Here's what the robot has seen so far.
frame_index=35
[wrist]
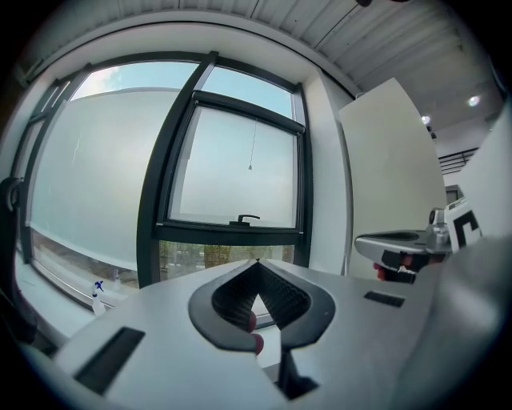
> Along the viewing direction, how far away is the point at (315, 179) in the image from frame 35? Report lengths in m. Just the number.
0.781
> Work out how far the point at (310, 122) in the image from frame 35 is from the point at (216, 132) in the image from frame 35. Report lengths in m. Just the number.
0.750
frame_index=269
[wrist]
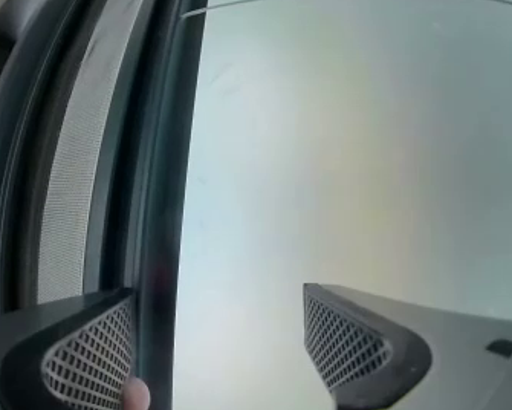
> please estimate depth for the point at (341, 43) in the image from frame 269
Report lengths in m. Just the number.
0.153
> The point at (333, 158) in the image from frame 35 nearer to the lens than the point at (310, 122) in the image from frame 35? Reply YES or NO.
YES.
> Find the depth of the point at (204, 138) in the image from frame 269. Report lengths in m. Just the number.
0.172
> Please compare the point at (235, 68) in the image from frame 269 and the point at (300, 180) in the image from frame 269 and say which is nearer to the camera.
point at (300, 180) in the image from frame 269
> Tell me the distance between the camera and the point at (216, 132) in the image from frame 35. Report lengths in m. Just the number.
0.684
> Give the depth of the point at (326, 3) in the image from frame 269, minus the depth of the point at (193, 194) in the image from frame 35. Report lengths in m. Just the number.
-0.448
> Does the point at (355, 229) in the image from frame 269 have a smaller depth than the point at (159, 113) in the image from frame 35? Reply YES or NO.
YES.
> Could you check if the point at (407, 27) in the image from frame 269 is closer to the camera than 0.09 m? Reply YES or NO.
NO.
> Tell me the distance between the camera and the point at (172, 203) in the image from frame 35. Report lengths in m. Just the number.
0.558
